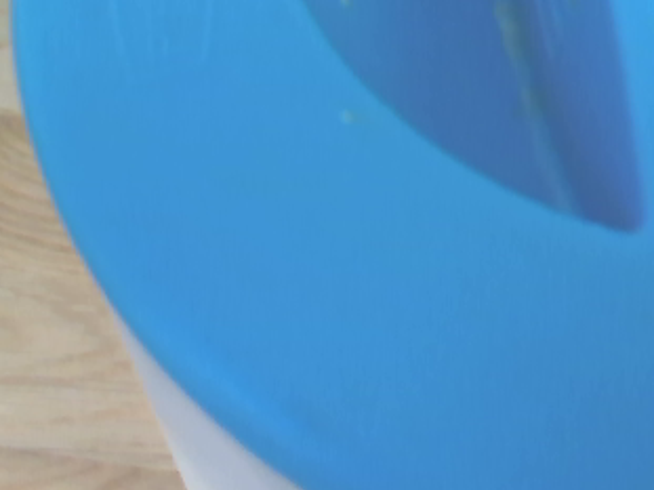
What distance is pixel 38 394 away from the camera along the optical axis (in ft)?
1.120

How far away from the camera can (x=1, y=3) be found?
397mm

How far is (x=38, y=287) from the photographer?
0.354 m

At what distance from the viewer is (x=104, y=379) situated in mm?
343

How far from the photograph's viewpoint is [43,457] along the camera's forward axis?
1.095ft

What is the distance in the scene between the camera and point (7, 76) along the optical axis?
385mm

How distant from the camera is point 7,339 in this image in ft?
1.141

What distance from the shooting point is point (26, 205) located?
1.200ft
